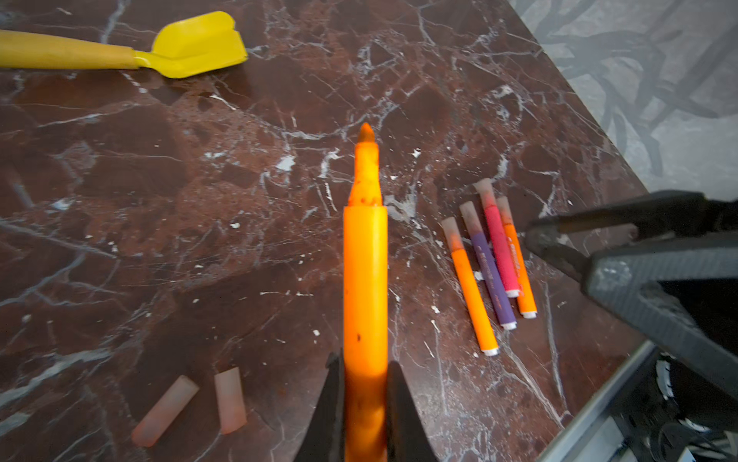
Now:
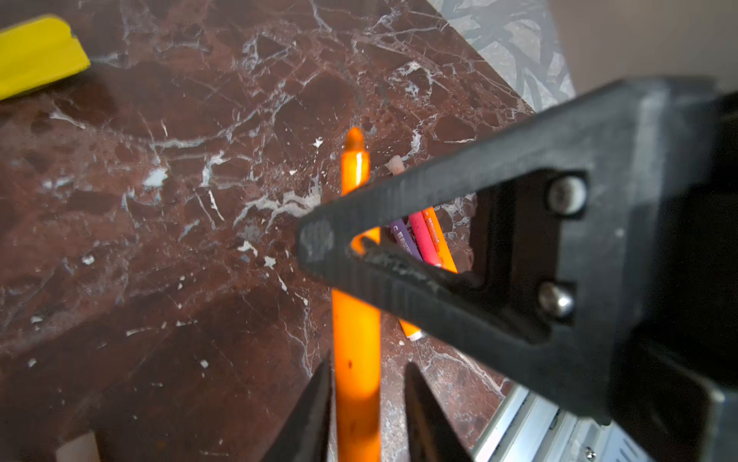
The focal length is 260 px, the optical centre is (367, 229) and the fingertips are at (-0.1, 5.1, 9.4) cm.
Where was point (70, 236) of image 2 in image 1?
[222, 202]
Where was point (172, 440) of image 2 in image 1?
[290, 390]
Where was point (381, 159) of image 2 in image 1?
[470, 179]
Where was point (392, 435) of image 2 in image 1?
[462, 435]
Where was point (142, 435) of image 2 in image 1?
[269, 379]
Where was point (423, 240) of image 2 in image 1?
[505, 264]
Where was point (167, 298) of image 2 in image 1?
[291, 270]
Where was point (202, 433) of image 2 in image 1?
[313, 390]
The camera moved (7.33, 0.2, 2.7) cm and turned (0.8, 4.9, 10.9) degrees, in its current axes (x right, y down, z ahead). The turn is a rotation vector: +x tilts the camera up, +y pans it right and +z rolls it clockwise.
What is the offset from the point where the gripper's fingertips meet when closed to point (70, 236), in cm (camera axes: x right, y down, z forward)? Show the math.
Match in image 1: (222, 202)
Lens distortion: small
Without the rotation = (222, 202) rotated by (-0.8, -4.9, -10.9) degrees = (189, 236)
Shift in x = 189 − 70 = 119 px
Pixels from centre = 189 − 367 = -178 px
Depth = (focal length × move right − pixels from centre × move ahead) ÷ shift = (260 × 7.33 − (-178) × 2.7) ÷ 119 = (1905.8 − (-480.6)) ÷ 119 = 2386.4 ÷ 119 = 20.1 cm
Right of the camera = (x − centre x) × depth ÷ focal length = (70 − 367) × 20.1 ÷ 260 = -23.0 cm
Down from the camera = (y − centre y) × depth ÷ focal length = (236 − 229) × 20.1 ÷ 260 = 0.5 cm
From the fingertips = (right, down, depth) − fingertips = (-23.0, 0.5, 20.1) − (-0.1, 5.1, 9.4) = (-22.9, -4.6, 10.7) cm
Would the fingertips close on that exact spot? no
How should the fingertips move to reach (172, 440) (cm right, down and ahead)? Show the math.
Match in image 1: (290, 390)
Lens distortion: small
Without the rotation = (290, 390) rotated by (-0.8, -4.9, -10.9) degrees = (298, 413)
Shift in x = 298 − 172 = 126 px
Pixels from centre = 298 − 367 = -69 px
Depth = (focal length × move right − pixels from centre × move ahead) ÷ shift = (260 × 7.33 − (-69) × 2.7) ÷ 126 = (1905.8 − (-186.3)) ÷ 126 = 2092.1 ÷ 126 = 16.6 cm
Right of the camera ≈ -12.5 cm
Down from the camera ≈ 12.6 cm
From the fingertips = (right, down, depth) − fingertips = (-12.5, 12.6, 16.6) − (-0.1, 5.1, 9.4) = (-12.4, 7.5, 7.2) cm
Would the fingertips close on that exact spot? no
